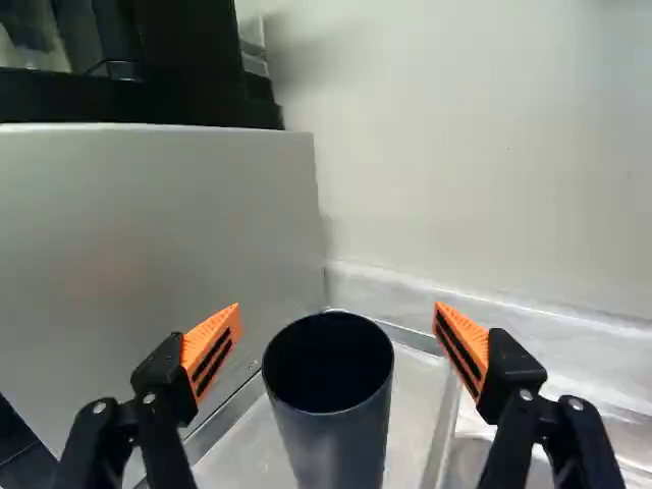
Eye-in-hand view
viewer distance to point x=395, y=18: 0.31 meters
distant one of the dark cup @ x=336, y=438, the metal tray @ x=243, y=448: the metal tray
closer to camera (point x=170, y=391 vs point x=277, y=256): point x=170, y=391
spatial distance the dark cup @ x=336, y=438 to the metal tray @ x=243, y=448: 0.20 meters
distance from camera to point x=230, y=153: 0.24 meters
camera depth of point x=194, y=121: 0.24 meters
